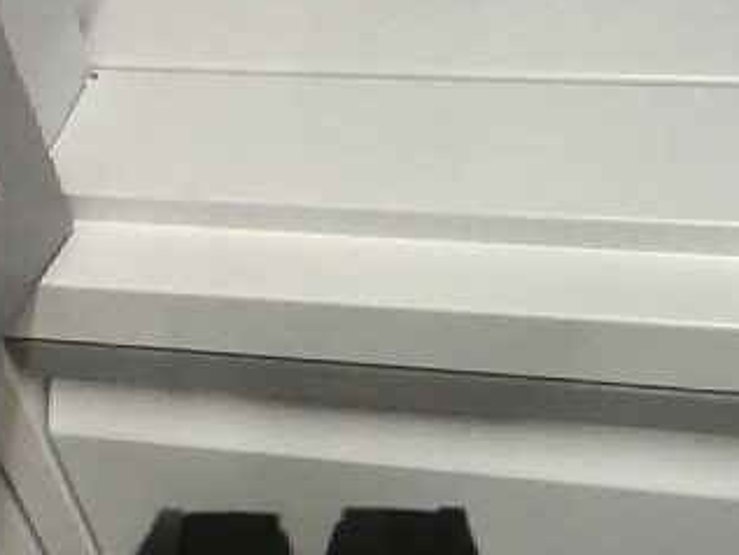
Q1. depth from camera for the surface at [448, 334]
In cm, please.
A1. Roughly 28.7 centimeters from the viewpoint.

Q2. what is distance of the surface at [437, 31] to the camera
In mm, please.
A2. It's about 351 millimeters away.

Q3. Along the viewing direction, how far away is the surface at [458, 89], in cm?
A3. 33.0 centimeters.

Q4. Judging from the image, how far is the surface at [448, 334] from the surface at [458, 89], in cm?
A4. That's roughly 8.1 centimeters.

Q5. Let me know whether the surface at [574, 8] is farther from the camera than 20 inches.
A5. no

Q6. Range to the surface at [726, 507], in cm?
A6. Maybe 31.8 centimeters.

